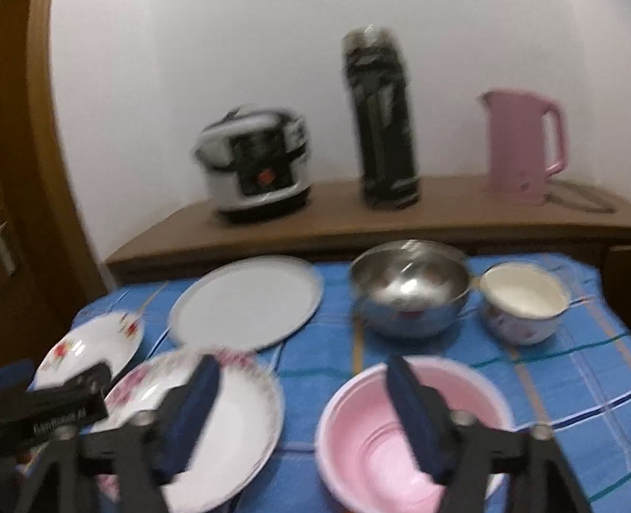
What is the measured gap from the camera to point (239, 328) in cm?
32.8

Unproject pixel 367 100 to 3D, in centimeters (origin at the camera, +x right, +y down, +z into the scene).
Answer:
(8.5, -25.4, 42.4)

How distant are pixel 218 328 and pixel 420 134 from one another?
71.1cm

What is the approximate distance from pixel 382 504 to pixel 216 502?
0.329 feet

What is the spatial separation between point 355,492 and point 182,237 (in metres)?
0.557

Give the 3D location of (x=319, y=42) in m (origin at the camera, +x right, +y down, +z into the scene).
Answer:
(0.019, -0.594, 0.655)

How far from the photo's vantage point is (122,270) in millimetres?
527

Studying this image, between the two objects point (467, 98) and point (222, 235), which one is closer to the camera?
point (222, 235)

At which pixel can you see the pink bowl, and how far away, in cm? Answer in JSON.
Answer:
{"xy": [383, 454], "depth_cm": 16.7}

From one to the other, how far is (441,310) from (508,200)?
424 millimetres

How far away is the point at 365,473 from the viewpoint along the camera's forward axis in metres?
0.153

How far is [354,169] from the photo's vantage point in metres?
0.795

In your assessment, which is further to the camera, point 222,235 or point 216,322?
point 222,235

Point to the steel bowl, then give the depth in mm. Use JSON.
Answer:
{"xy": [411, 287], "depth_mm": 324}

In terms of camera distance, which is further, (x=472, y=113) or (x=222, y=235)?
(x=472, y=113)

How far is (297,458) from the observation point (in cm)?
17.3

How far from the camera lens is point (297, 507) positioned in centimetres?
13.6

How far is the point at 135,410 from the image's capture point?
21.0 cm

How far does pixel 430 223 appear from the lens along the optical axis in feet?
1.419
